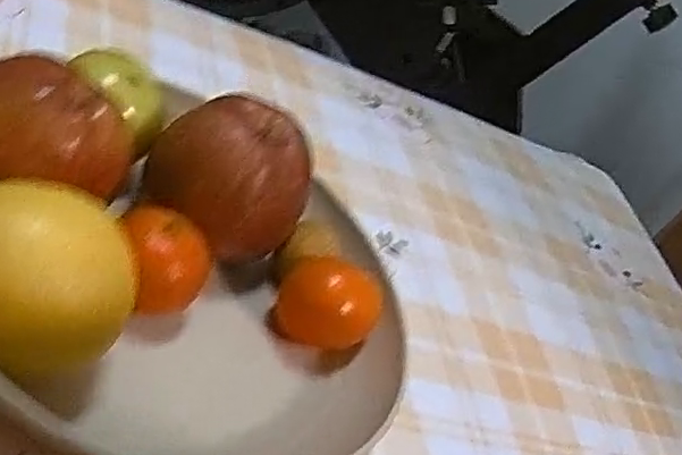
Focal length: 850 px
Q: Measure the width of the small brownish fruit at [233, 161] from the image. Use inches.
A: roughly 2.3 inches
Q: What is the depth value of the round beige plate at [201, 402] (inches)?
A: roughly 11.3 inches
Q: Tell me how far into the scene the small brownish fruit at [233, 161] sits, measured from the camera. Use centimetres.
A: roughly 29.4 centimetres
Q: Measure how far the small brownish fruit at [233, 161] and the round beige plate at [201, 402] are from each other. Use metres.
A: roughly 0.085 metres
